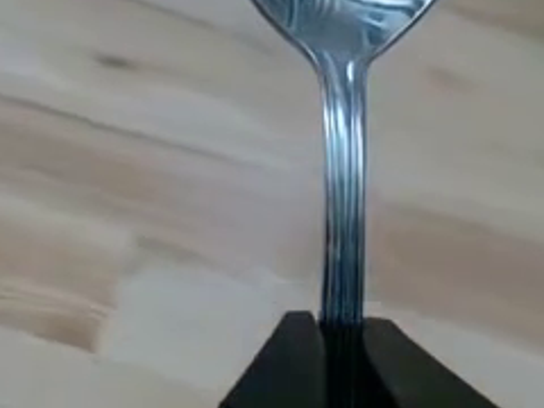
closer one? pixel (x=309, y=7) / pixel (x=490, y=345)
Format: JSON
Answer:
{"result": "pixel (x=309, y=7)"}
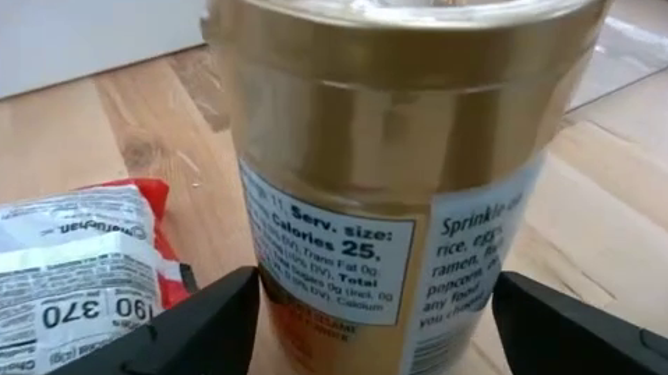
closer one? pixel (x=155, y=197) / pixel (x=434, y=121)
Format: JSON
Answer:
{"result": "pixel (x=434, y=121)"}
